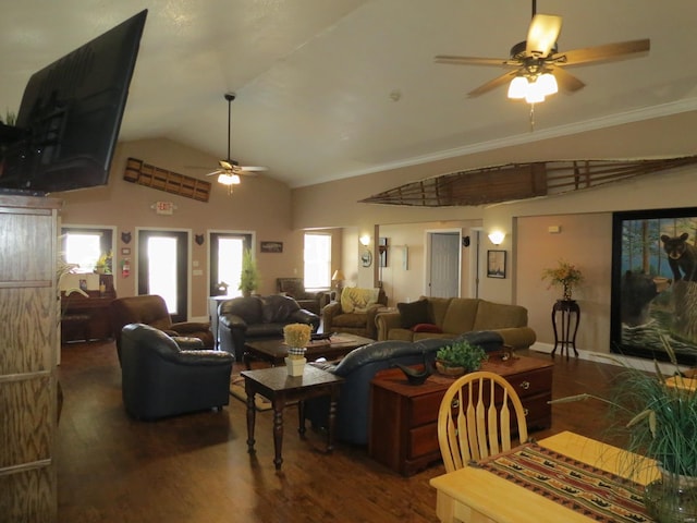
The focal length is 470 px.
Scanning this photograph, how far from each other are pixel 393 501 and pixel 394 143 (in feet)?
18.9

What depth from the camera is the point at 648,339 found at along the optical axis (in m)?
6.02

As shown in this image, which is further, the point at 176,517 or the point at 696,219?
the point at 696,219

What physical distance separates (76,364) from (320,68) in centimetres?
507

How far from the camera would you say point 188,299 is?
1002cm

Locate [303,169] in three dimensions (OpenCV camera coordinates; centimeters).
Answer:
(-96, -195, 1001)

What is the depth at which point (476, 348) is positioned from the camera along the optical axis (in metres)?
3.60

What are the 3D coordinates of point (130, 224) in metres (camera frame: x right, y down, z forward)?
(-4.28, -0.72, 9.28)

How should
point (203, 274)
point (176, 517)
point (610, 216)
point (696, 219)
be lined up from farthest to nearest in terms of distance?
1. point (203, 274)
2. point (610, 216)
3. point (696, 219)
4. point (176, 517)

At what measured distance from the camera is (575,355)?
279 inches

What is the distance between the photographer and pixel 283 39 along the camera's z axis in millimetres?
4734

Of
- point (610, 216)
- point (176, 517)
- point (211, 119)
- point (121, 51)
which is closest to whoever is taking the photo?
point (121, 51)

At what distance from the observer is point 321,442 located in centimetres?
381

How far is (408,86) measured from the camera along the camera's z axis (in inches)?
226

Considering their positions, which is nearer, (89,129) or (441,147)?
(89,129)

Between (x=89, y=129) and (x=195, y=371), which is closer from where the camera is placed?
(x=89, y=129)

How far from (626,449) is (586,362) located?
610 centimetres

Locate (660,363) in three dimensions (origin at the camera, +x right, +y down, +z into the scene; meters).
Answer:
(3.67, 1.20, 5.57)

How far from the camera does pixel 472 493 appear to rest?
1520 millimetres

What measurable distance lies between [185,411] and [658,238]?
567cm

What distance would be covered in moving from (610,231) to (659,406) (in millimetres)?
6475

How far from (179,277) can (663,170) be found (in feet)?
28.1

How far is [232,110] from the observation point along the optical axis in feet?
24.9
